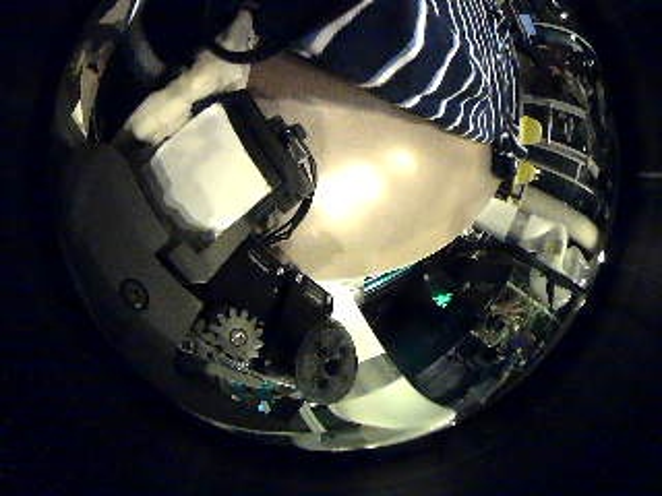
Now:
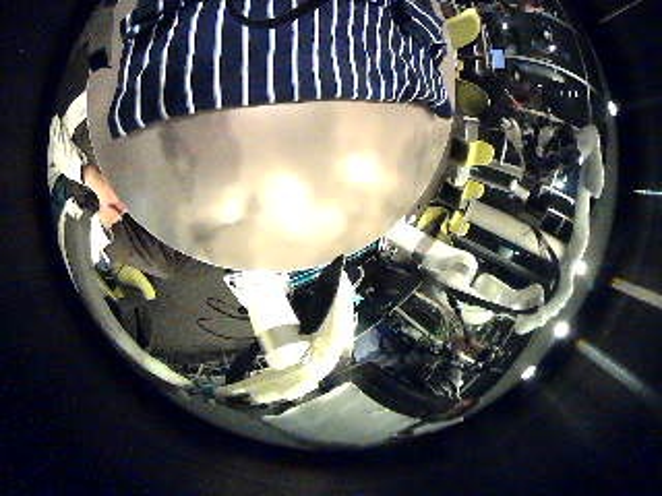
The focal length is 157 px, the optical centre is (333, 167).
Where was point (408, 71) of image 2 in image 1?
out of view
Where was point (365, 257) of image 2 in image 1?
[448, 247]
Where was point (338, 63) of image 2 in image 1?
out of view
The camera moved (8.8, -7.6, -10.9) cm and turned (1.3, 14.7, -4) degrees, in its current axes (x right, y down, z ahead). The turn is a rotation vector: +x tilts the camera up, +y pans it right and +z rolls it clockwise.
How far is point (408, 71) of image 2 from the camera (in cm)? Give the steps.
Same point in image 1: out of view, so can't triangulate
Estimated depth ~ 23.0 cm
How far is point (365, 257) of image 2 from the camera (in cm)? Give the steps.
Same point in image 1: (448, 247)
Lens distortion: too large to triangulate
Estimated depth ~ 49.1 cm
